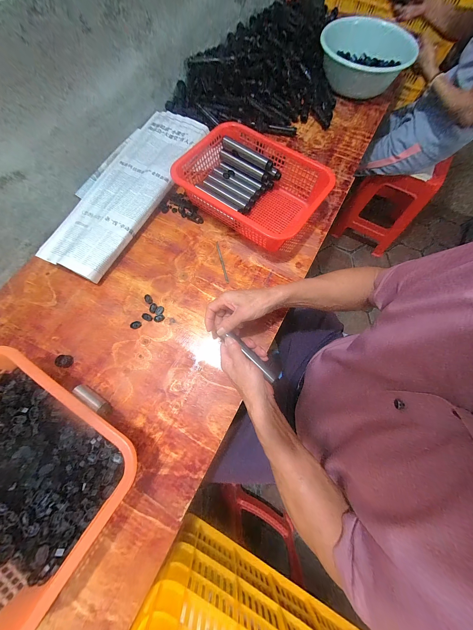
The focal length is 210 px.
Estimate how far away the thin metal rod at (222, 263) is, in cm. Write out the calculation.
Opposite edges: (216, 242), (228, 284)
True size ≈ 10.6 cm
Apparent size = sqrt((228 - 216)^2 + (284 - 242)^2) = 44 px
Distance from the camera = focal length * true size / apparent size = 210 * 10.6 / 44 = 50.6 cm
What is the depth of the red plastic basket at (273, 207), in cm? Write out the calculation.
Opposite edges: (194, 145), (307, 221)
True size ≈ 35.1 cm
Apparent size = sqrt((307 - 194)^2 + (221 - 145)^2) = 136 px
Distance from the camera = focal length * true size / apparent size = 210 * 35.1 / 136 = 54.2 cm
